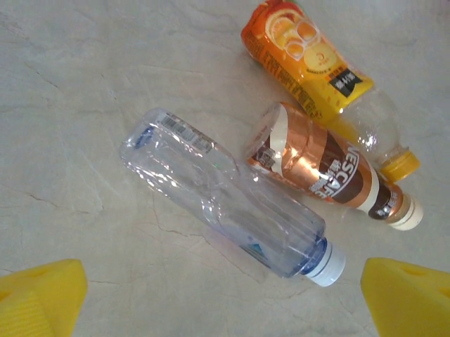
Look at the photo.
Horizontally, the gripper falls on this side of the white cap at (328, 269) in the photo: left
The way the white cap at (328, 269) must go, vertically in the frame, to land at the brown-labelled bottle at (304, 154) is up.
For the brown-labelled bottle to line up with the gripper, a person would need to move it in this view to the left.
